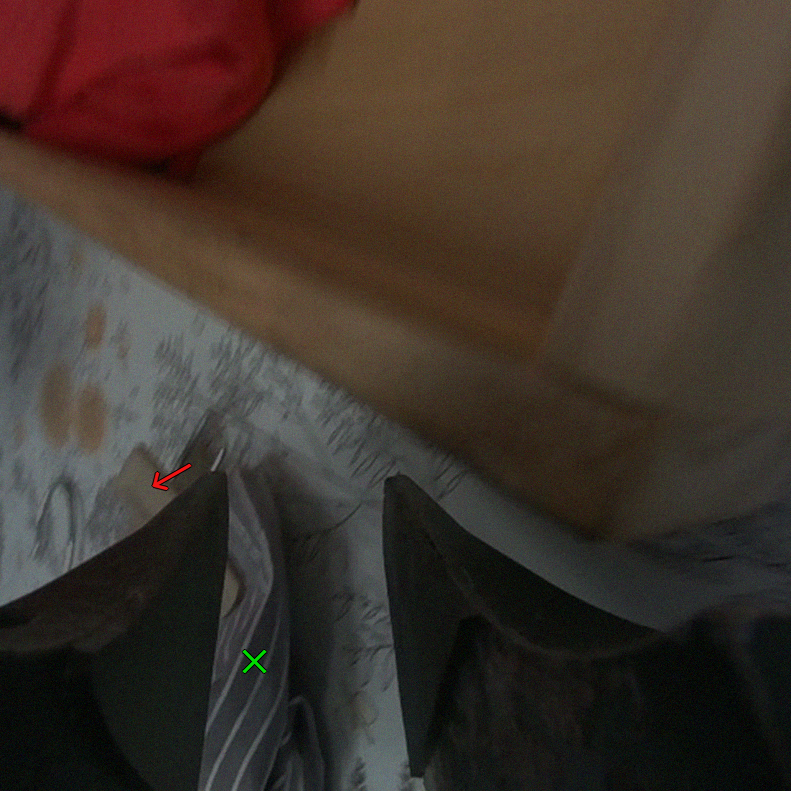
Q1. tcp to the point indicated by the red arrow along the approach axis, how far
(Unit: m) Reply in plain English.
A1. Roughly 0.059 m.

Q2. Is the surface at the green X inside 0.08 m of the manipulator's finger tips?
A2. yep

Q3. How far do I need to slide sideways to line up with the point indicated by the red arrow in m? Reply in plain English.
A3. About 0.055 m left, I think.

